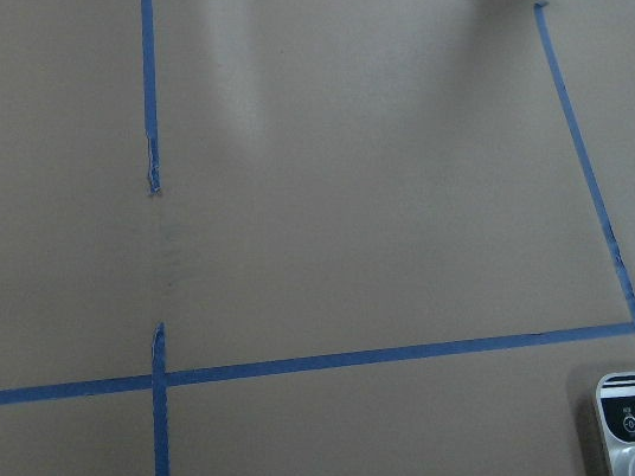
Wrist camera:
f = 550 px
how far between the spot at (245,21) and the spot at (500,74)
[1] 14.0 cm
[2] 25.3 cm
[3] 7.8 cm
[2] 25.3 cm
Is the spot at (372,294) less than 20 cm away from where the picture was taken?
[1] Yes
[2] No
[2] No
What's the z-distance of the spot at (419,272) from the camera?
[1] 21.6 cm
[2] 10.1 cm
[3] 46.2 cm
[3] 46.2 cm
Determine whether the spot at (500,74) is positioned at a distance of less than 100 cm from the camera.
[1] No
[2] Yes
[2] Yes
